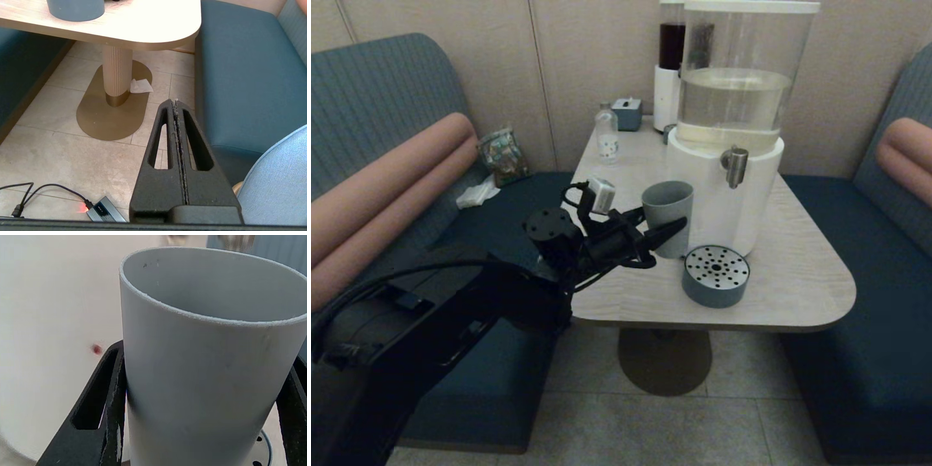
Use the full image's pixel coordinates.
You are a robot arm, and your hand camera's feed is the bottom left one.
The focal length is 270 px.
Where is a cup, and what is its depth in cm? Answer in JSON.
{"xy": [209, 372], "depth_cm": 7.7}
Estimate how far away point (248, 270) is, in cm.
12.2
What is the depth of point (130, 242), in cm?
18.3
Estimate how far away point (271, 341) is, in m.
0.073
